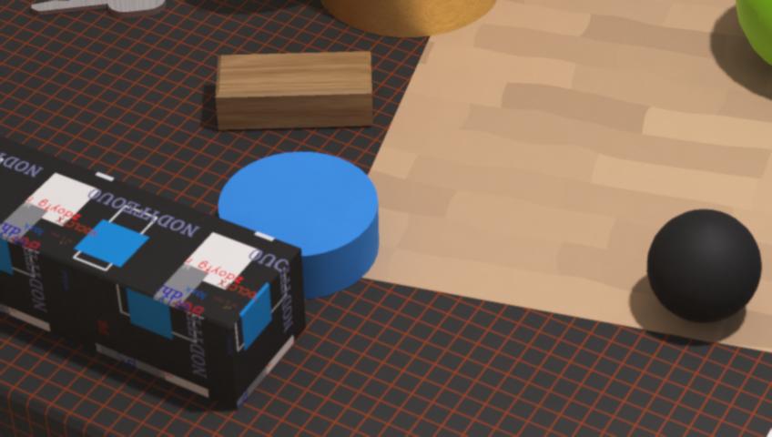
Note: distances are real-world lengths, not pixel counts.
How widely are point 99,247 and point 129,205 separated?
0.02 metres

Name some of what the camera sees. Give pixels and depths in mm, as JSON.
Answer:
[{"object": "cylinder", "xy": [309, 214], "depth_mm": 710}]

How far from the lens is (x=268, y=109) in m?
0.77

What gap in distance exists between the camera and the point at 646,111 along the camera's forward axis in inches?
30.93

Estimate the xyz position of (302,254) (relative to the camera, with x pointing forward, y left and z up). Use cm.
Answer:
(69.4, 2.9, -1.3)

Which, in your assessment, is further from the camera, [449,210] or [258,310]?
[449,210]

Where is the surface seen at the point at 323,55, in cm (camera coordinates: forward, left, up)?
(78.6, 2.5, 6.5)

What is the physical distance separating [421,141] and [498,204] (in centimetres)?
4.8

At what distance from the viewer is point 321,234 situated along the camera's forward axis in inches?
27.62

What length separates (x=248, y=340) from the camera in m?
0.66

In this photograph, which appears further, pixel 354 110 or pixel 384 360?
pixel 354 110

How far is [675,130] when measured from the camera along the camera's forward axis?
0.78 meters

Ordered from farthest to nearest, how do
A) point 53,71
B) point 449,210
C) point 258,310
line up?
point 53,71, point 449,210, point 258,310

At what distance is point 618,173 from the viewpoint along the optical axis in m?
0.76

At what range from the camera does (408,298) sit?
27.84 inches

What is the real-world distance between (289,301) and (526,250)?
0.10m

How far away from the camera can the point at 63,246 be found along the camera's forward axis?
672mm
